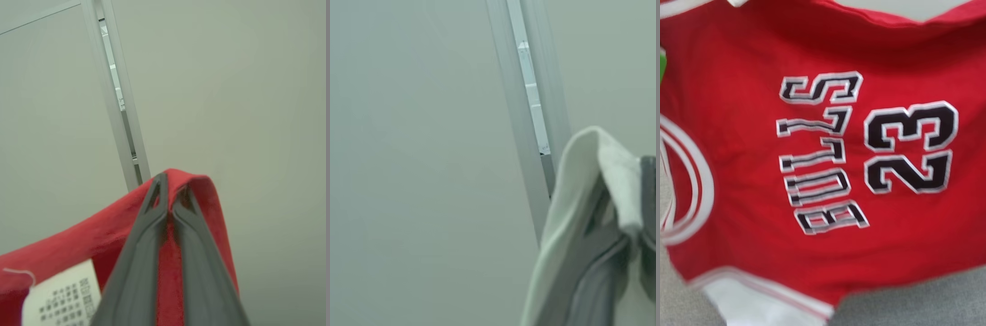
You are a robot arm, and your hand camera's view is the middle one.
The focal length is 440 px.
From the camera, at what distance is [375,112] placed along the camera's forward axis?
595 millimetres

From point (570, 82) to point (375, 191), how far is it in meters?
0.30

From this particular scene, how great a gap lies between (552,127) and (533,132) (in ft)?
0.09

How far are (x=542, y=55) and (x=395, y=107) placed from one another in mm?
211

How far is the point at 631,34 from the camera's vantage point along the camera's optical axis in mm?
667

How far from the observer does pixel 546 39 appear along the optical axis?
64.0 centimetres

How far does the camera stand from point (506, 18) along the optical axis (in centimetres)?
63.3

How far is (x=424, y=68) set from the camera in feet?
2.00

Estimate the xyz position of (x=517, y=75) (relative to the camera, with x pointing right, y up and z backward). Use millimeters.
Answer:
(35, 124, -628)

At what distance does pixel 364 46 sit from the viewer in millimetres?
601

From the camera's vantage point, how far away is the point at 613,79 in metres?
0.66

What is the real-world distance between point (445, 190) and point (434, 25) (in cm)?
22.1

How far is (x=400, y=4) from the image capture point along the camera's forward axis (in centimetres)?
61.3

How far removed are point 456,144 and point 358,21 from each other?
0.639ft

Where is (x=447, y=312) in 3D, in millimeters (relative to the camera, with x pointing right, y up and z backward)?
(-52, -187, -586)

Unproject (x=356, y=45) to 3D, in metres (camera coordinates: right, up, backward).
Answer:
(-0.164, 0.148, -0.599)

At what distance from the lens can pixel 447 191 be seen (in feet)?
1.97

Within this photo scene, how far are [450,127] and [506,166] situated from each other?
8.8cm
